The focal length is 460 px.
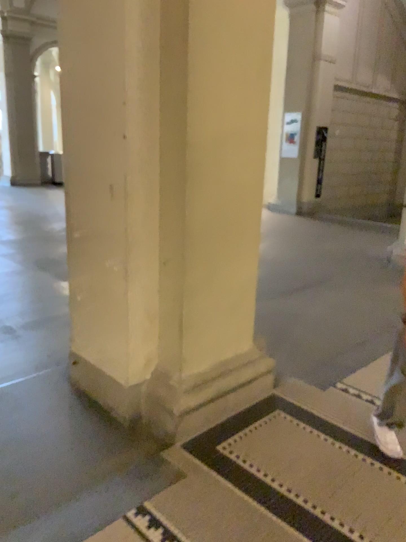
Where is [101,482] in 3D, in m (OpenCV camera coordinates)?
(-0.43, 0.89, 1.90)

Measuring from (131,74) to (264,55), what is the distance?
66 cm

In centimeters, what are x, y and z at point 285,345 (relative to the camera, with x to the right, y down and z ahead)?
(59, 55, 333)

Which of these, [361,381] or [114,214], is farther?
[361,381]

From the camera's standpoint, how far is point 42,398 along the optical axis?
2.52 meters

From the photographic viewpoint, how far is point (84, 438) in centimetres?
219

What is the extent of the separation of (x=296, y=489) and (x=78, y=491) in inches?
35.0

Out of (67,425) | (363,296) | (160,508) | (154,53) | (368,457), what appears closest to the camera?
(160,508)

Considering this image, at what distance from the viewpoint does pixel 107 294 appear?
7.31ft

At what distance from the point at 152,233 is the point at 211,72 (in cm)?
76

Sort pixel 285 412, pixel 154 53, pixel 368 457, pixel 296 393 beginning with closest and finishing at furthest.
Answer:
pixel 154 53 < pixel 368 457 < pixel 285 412 < pixel 296 393

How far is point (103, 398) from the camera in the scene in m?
2.41

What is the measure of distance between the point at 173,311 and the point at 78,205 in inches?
28.6

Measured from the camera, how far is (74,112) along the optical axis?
2.19 metres

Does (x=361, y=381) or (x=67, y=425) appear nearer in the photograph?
(x=67, y=425)

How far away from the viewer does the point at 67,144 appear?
2.28m

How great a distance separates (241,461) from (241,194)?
124cm

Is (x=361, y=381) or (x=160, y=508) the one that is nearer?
(x=160, y=508)

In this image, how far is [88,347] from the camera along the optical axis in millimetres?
2461

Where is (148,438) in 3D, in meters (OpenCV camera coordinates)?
(-0.27, 0.81, 2.20)

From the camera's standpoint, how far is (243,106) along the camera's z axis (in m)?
2.13

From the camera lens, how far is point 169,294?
2150 millimetres

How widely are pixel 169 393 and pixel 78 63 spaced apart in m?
1.59
